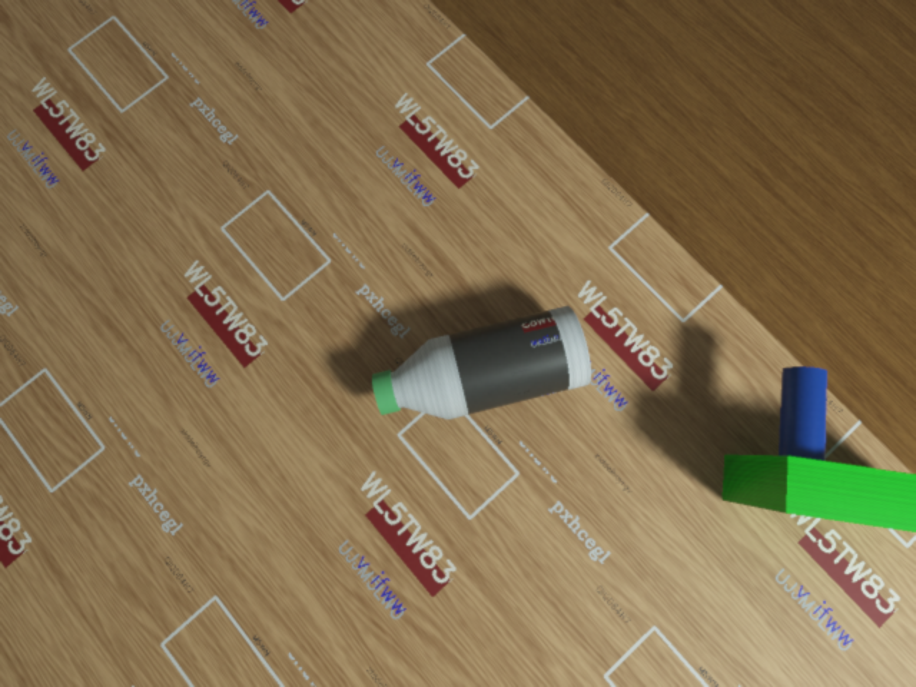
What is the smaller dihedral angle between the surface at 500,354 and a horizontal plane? 5°
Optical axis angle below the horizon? 79°
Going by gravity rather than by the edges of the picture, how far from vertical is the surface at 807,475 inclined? 90°
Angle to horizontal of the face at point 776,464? 90°
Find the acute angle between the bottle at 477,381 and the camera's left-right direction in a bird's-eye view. 14°
